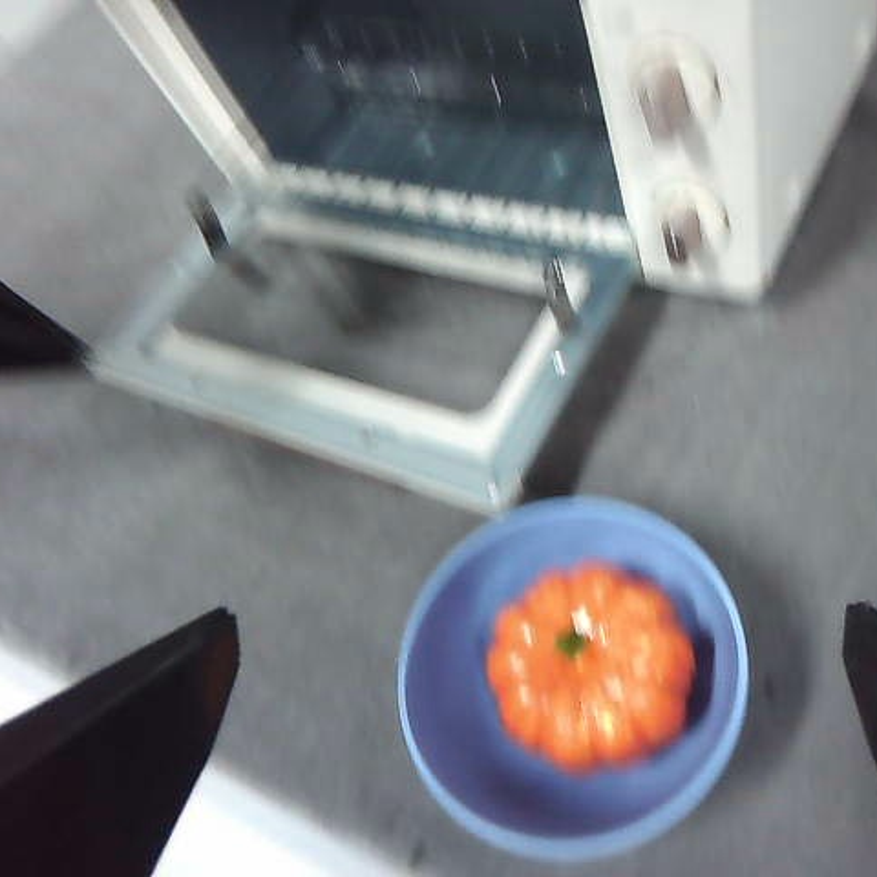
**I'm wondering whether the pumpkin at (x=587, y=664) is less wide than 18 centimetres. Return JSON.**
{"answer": true}

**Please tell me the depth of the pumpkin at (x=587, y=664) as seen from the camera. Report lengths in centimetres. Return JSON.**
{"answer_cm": 31}

